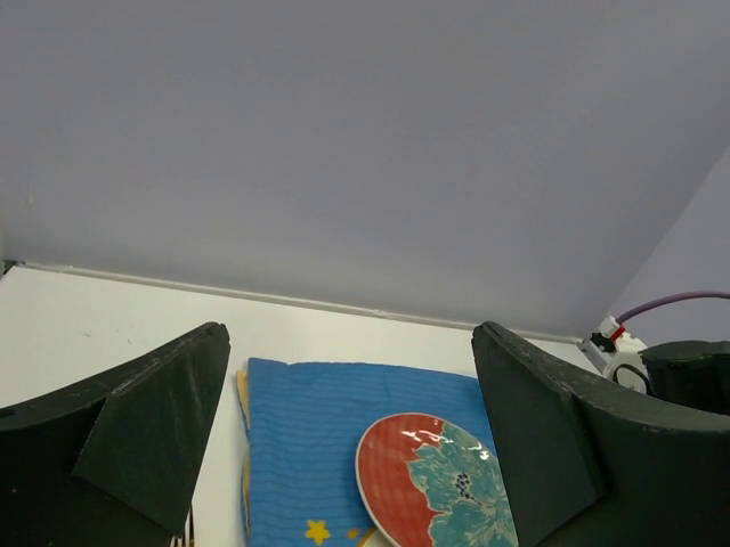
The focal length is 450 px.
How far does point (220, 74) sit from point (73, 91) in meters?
0.19

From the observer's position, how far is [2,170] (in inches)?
23.78

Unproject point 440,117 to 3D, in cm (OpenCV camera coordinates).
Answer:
(11.2, -25.0, 68.6)

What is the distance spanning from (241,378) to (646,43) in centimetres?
78.6

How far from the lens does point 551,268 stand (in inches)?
36.04

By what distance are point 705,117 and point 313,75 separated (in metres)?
0.69

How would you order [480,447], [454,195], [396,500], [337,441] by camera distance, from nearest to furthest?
[396,500]
[337,441]
[480,447]
[454,195]

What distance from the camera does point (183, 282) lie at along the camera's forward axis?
2.478 ft

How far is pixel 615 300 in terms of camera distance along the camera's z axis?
101.2cm

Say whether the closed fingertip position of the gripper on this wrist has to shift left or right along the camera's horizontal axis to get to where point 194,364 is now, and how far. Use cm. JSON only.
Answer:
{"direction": "left", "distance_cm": 4.1}

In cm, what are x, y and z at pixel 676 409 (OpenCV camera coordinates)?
(5.3, 2.2, 7.6)

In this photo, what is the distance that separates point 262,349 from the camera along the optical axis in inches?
26.54

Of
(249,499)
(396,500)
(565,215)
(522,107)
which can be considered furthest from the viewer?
(565,215)

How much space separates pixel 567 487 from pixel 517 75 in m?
0.71

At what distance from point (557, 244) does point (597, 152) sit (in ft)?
0.62

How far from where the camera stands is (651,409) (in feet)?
0.24

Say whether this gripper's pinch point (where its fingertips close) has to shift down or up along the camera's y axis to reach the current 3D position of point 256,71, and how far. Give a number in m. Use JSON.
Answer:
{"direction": "up", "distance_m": 0.298}

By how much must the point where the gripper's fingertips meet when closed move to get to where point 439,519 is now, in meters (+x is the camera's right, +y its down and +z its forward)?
(0.090, 0.263, 0.368)

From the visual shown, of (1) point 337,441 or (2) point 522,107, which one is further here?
(2) point 522,107

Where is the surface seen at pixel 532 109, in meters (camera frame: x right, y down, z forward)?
(0.262, -0.272, 0.709)

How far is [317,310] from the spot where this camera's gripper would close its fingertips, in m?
0.67

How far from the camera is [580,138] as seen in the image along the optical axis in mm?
755

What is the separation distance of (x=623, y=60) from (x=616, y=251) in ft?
1.27

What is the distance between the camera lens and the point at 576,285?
3.148ft

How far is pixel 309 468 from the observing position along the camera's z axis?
0.52 meters

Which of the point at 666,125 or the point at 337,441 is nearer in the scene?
the point at 337,441

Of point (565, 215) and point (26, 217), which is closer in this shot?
point (26, 217)
